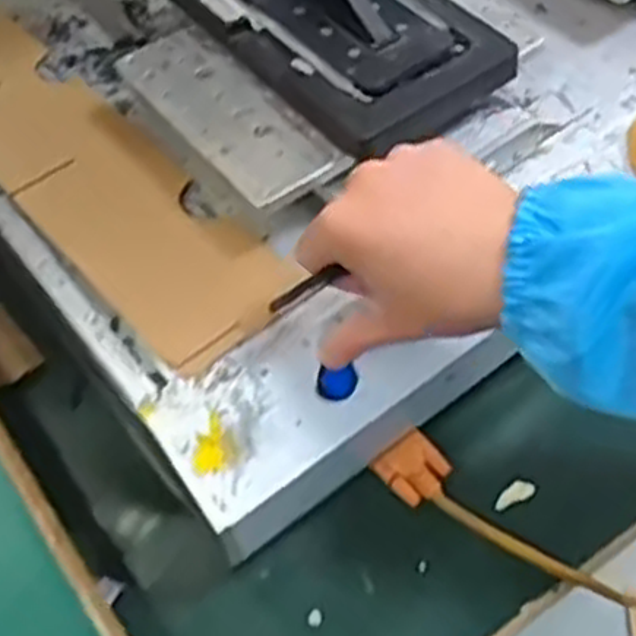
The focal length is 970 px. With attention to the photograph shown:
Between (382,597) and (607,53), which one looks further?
(607,53)

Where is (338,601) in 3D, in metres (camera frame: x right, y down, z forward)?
(0.012, 0.149, 0.529)

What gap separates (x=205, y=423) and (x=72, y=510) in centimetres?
13.7

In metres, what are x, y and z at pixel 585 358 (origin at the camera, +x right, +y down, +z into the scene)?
(0.106, 0.016, 0.379)

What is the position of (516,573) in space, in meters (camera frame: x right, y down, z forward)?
(0.106, 0.135, 0.518)

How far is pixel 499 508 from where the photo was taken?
0.550 m

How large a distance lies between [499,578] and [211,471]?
168 mm

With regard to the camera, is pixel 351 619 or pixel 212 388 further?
pixel 351 619

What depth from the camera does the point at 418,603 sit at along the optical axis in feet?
1.718

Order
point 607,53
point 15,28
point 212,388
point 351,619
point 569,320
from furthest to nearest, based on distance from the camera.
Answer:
point 15,28, point 607,53, point 351,619, point 212,388, point 569,320

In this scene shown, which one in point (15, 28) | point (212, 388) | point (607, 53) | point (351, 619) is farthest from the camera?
point (15, 28)

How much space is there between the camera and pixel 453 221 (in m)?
0.406

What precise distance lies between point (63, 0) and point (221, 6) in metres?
0.172

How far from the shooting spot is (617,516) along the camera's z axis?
53.8 cm

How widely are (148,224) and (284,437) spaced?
5.67 inches

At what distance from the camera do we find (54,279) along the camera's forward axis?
52.5cm

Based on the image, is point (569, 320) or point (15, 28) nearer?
point (569, 320)

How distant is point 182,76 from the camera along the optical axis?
54.7 cm

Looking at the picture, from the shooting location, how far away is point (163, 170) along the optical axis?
0.560 metres

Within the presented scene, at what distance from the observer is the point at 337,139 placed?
499 millimetres

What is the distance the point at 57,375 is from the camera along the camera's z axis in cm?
61.8

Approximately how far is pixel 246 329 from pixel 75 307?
0.090 metres

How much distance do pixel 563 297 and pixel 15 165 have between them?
0.348 meters
